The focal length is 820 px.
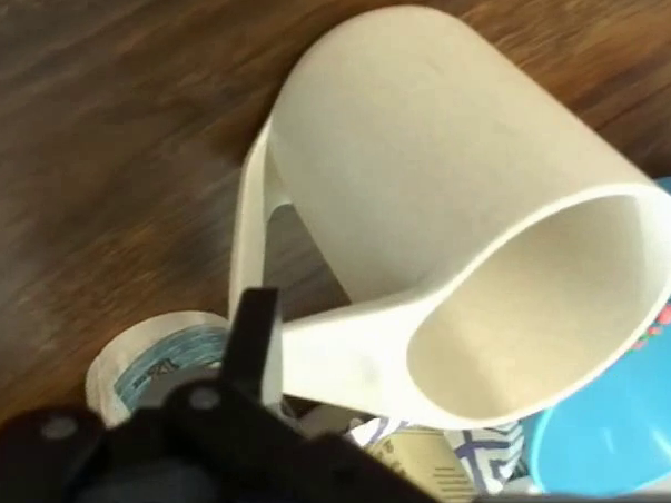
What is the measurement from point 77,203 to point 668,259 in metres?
0.175

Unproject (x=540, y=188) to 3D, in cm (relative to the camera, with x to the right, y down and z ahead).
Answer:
(4.8, -1.5, 19.2)

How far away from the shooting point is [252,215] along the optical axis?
26.3 centimetres

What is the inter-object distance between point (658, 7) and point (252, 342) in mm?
241

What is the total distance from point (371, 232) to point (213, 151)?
74 millimetres

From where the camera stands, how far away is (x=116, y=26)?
22.1cm

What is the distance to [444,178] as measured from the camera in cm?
20.2

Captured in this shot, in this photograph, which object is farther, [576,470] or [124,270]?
[576,470]

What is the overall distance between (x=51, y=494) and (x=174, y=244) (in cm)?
18.7

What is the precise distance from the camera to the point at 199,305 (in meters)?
0.304

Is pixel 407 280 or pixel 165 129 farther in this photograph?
pixel 165 129

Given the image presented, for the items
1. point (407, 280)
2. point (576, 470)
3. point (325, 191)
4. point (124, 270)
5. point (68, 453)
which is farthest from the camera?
point (576, 470)

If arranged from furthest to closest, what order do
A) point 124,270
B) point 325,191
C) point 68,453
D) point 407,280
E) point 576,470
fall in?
point 576,470, point 124,270, point 325,191, point 407,280, point 68,453

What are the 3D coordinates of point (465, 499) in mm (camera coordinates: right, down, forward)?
(55, 105, 352)

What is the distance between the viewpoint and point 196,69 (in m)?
0.240

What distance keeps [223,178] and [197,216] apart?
17 millimetres

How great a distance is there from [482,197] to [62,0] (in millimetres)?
119

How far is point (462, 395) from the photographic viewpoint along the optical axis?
233 mm

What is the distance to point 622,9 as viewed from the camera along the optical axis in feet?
0.971

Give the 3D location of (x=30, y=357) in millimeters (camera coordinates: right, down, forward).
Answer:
(-106, 37, 288)

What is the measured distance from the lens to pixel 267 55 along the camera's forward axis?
246 millimetres

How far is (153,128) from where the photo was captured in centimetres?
24.7

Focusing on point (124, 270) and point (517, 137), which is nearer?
point (517, 137)
